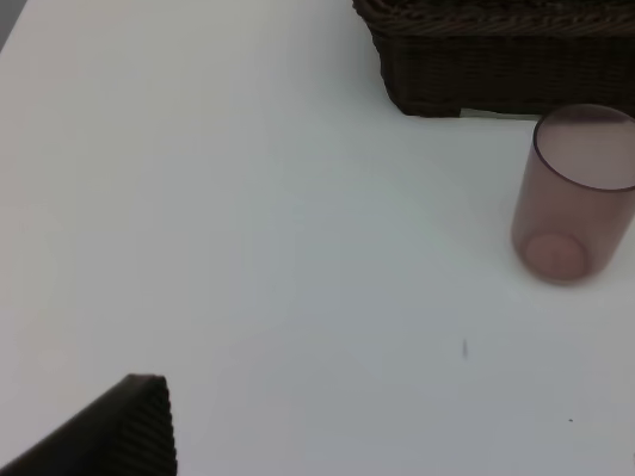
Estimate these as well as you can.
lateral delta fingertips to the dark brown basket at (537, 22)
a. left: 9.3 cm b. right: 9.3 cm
b. right: 9.3 cm
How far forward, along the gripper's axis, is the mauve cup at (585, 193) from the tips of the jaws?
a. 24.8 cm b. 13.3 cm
a. 24.8 cm
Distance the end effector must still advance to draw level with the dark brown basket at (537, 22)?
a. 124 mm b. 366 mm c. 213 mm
b. 366 mm
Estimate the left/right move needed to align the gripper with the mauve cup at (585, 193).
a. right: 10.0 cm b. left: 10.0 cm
a. right: 10.0 cm
